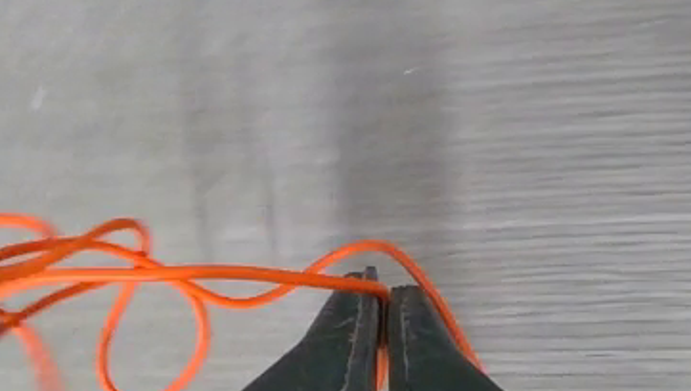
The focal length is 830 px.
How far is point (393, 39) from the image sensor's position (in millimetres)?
183

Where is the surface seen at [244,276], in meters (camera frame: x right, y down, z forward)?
(-0.023, 0.019, 0.196)

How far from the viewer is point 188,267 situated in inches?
7.80

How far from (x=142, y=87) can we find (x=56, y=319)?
2.50 inches

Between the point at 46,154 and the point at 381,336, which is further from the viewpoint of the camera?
the point at 46,154

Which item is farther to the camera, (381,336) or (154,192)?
(154,192)

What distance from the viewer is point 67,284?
0.687 ft

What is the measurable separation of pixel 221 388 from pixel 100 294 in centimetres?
3.8

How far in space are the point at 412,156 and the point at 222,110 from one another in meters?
0.045

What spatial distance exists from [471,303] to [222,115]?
0.072 metres

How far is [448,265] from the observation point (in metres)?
0.190

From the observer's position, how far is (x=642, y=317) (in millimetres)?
184

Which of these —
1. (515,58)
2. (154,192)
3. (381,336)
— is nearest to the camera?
(381,336)

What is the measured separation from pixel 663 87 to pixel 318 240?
8.4cm

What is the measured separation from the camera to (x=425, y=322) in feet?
0.397

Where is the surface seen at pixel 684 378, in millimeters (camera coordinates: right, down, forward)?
(78, 42, 185)

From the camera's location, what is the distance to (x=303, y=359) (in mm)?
105

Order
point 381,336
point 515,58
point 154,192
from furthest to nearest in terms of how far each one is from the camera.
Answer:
point 154,192 > point 515,58 > point 381,336

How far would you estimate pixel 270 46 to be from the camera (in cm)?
18.8

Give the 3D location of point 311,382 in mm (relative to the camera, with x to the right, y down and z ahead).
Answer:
(-4, 22, 96)

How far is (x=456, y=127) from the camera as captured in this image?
0.603 feet

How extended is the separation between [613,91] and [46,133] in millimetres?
132

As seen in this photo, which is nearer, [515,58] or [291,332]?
[515,58]
